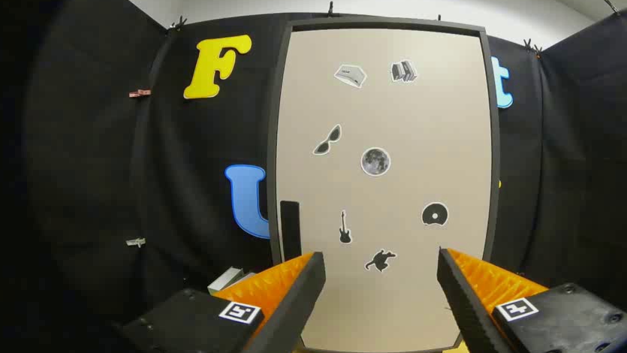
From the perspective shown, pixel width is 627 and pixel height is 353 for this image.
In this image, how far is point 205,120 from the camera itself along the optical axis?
867mm

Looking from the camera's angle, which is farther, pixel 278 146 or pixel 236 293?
pixel 278 146

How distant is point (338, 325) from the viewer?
406mm

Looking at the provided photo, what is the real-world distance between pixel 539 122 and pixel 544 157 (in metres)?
0.192

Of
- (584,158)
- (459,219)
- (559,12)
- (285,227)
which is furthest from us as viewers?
(559,12)

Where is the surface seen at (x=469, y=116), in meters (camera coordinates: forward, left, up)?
(0.317, -0.240, 0.105)

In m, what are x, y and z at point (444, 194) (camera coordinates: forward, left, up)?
(0.338, -0.198, -0.036)

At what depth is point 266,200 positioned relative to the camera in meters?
0.861

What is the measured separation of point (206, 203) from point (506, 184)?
1259 millimetres

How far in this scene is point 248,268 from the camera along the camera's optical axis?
0.914 meters

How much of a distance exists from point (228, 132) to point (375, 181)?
669 millimetres

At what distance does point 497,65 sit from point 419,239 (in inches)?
39.33

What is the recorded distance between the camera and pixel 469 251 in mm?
332

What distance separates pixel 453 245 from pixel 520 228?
876mm

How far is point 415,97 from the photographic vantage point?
0.338 meters

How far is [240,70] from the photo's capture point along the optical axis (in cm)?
82.5

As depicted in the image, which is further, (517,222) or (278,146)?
(517,222)

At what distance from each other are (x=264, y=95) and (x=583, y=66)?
122.6 cm

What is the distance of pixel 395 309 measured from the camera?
0.376 meters

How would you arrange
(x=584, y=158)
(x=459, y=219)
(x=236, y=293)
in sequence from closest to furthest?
(x=236, y=293) < (x=459, y=219) < (x=584, y=158)

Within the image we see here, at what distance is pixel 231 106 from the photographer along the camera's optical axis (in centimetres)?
84.5

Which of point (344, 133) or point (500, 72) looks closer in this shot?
point (344, 133)

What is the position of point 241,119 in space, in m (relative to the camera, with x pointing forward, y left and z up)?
(0.846, 0.269, 0.221)
